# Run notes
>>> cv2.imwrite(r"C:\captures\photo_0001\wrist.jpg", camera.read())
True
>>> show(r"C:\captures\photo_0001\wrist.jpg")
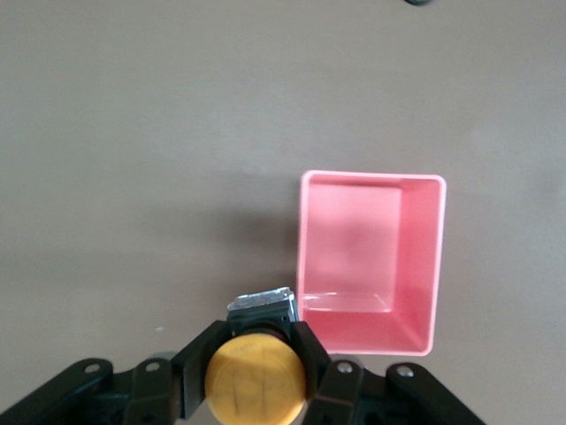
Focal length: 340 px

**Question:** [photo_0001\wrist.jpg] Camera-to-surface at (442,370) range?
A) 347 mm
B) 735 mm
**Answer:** A

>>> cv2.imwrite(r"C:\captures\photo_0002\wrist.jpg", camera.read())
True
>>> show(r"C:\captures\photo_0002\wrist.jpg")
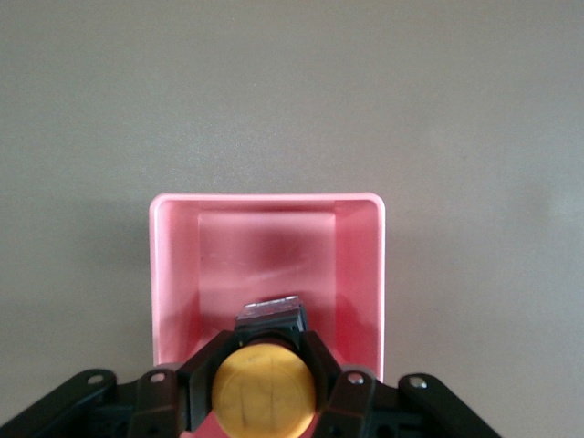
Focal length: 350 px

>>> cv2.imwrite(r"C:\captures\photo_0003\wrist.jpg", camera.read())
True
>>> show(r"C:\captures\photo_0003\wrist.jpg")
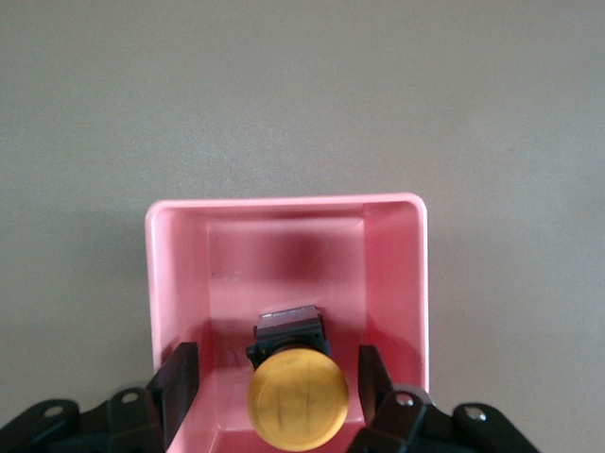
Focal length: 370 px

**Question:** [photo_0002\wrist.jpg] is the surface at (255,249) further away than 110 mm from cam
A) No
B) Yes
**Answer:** B

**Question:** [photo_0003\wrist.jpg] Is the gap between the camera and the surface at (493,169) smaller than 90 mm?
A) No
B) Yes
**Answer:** A

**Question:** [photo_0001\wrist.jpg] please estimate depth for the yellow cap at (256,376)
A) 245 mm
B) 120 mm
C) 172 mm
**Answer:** B

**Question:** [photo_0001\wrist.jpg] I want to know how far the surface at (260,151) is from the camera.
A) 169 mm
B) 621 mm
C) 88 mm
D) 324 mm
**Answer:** D

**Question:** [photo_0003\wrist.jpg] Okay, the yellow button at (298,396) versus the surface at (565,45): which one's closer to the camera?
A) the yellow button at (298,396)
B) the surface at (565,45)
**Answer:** A

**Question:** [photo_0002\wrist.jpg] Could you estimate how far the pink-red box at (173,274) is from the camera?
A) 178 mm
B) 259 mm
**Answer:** A

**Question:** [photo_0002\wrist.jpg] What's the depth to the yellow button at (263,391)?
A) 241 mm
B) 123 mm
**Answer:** B

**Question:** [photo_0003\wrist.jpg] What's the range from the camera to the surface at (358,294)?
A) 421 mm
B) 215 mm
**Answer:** B

